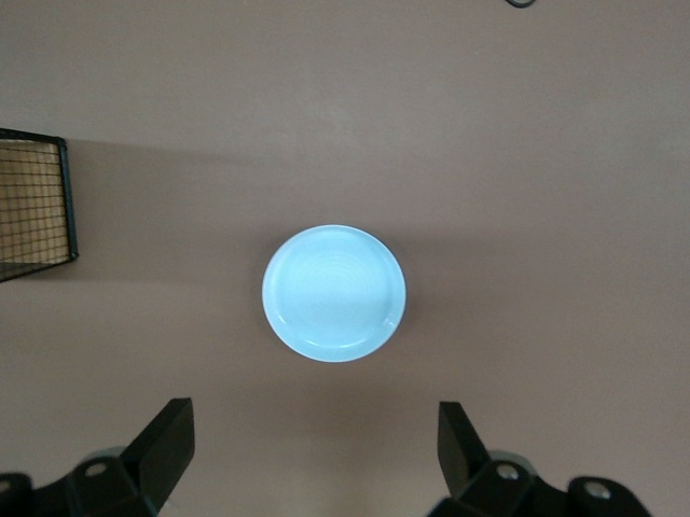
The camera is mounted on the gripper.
Q: If the jaws kept going straight ahead, would they pass within 4 cm of the plate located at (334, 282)? Return JSON.
A: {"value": true}
